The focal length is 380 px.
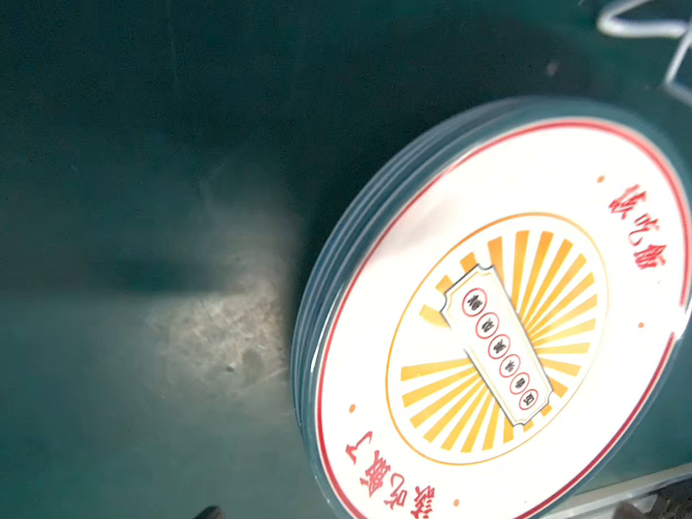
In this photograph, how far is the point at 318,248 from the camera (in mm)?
158

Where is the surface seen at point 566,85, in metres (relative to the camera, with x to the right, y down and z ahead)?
(0.098, -0.072, 0.162)

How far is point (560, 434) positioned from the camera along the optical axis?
0.614 ft

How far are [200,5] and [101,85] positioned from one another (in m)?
0.036

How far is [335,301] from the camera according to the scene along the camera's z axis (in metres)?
0.125

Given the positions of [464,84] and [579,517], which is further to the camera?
[579,517]

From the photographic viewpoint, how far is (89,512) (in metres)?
0.171

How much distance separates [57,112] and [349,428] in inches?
5.02

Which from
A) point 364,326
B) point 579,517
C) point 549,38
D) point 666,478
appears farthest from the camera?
point 666,478

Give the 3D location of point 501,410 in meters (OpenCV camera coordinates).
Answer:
(0.079, 0.072, 0.175)

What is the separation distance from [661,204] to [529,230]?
6.8 cm

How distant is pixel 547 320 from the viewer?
0.550ft

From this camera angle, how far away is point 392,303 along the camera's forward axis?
136mm

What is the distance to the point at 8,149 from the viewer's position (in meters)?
0.131

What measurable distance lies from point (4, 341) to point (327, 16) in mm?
144

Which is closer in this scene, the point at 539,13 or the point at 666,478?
the point at 539,13

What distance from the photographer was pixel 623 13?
0.514 feet

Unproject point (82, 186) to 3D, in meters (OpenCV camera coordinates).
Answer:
(-0.078, -0.020, 0.137)

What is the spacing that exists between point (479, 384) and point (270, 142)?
0.426 feet

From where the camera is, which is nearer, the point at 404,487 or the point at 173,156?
the point at 173,156

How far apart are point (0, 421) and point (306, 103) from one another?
0.148m

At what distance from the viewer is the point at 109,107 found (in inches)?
5.23

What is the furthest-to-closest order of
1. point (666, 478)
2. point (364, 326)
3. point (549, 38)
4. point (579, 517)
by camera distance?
point (666, 478) → point (579, 517) → point (549, 38) → point (364, 326)
